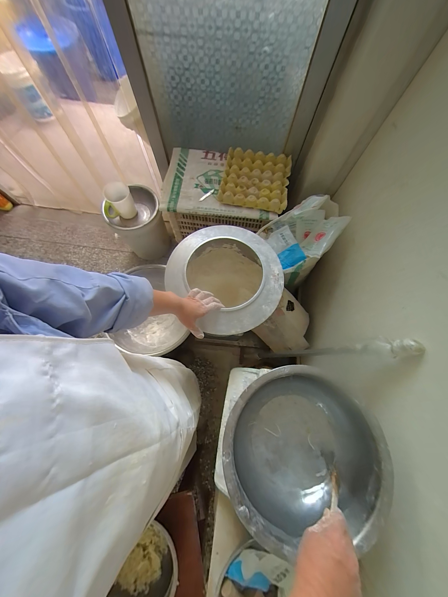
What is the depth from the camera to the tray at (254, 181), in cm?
89.4
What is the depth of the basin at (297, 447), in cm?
46.3
